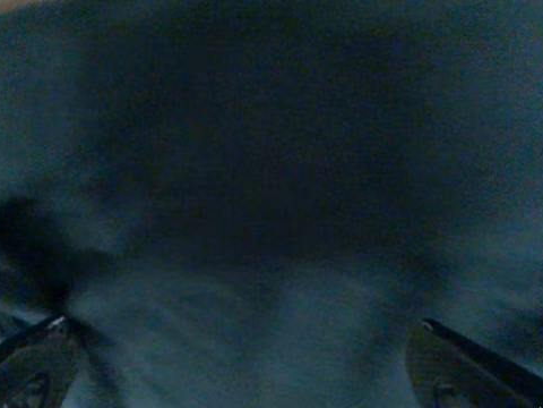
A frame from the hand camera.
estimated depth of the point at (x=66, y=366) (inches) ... 3
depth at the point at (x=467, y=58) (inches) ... 5
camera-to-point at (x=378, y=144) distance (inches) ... 5
